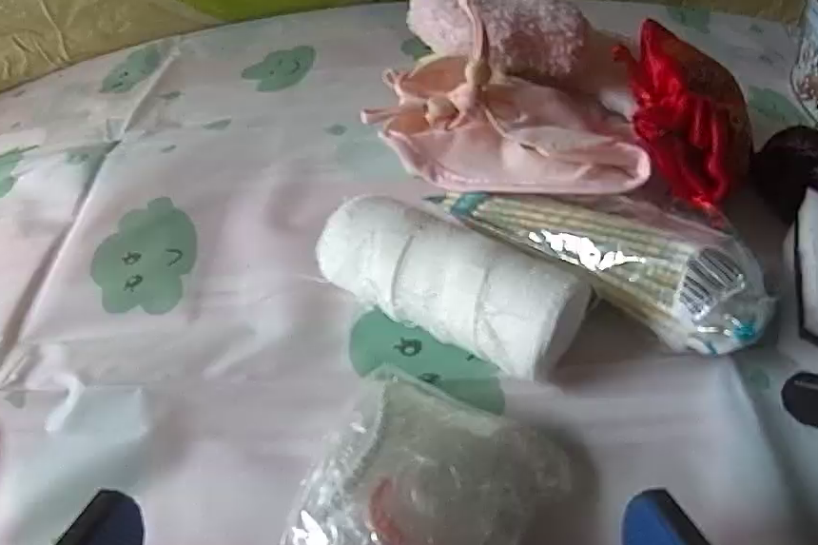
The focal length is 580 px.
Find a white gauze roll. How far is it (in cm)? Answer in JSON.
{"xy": [512, 309], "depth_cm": 14.7}
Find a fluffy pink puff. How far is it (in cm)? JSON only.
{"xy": [538, 34], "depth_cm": 19.7}
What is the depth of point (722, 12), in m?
0.366
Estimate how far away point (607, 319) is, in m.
0.175
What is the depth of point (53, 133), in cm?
30.6
